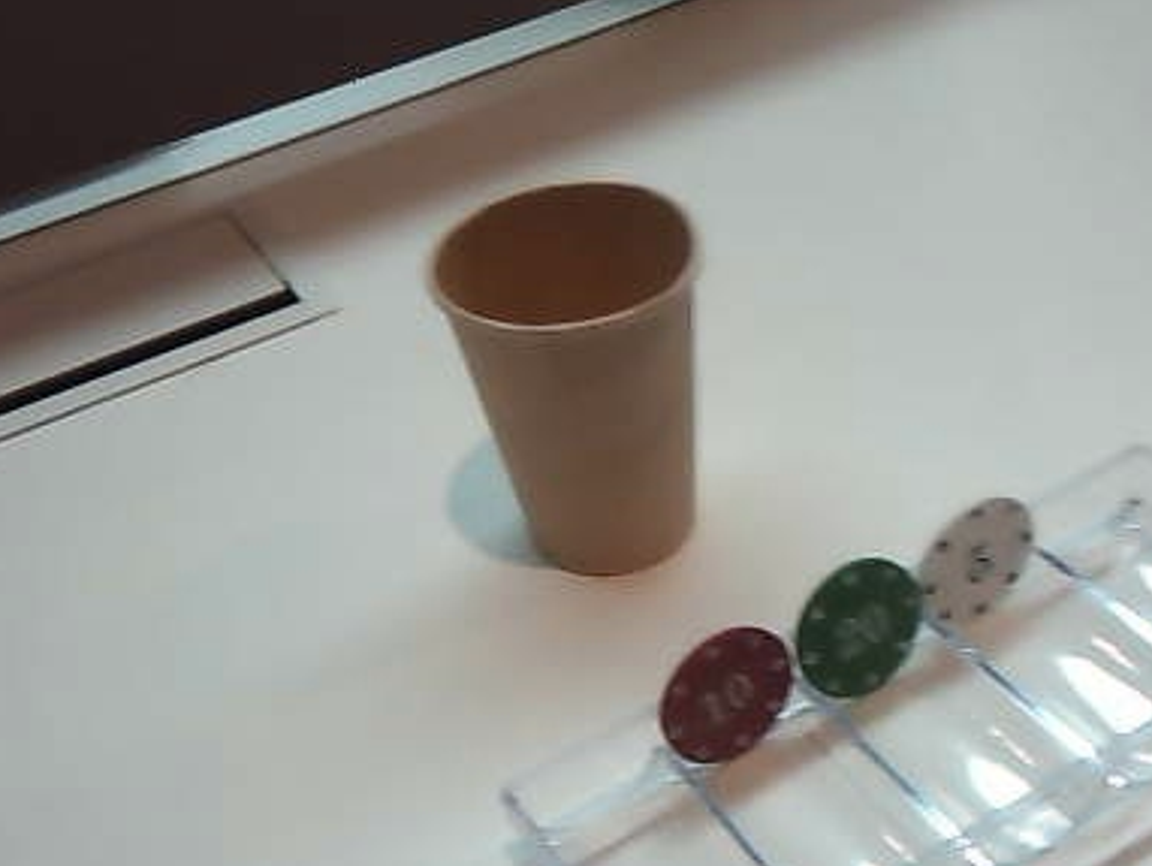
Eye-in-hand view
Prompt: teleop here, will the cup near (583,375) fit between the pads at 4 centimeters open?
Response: no

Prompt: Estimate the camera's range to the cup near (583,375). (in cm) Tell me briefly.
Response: The estimated depth of the cup near (583,375) from the camera is 34.4 centimeters.

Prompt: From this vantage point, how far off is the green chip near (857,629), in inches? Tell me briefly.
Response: In this image, the depth of the green chip near (857,629) is roughly 13.6 inches.

